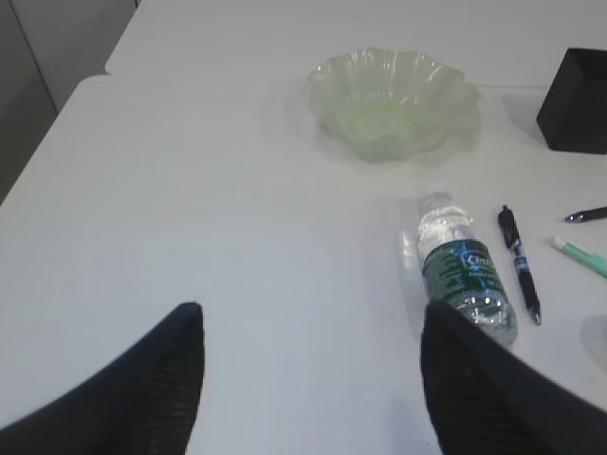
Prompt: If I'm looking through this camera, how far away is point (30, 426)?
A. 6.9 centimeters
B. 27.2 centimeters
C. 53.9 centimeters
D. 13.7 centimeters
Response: A. 6.9 centimeters

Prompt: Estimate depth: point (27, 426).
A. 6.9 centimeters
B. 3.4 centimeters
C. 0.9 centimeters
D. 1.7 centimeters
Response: A. 6.9 centimeters

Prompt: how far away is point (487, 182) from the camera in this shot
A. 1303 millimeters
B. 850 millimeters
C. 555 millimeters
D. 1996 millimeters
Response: C. 555 millimeters

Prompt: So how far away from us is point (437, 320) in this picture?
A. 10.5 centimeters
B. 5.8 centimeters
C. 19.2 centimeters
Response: A. 10.5 centimeters

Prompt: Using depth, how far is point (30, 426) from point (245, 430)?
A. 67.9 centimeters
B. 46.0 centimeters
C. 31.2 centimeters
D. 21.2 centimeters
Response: C. 31.2 centimeters

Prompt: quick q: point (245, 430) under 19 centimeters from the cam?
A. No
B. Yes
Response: A. No

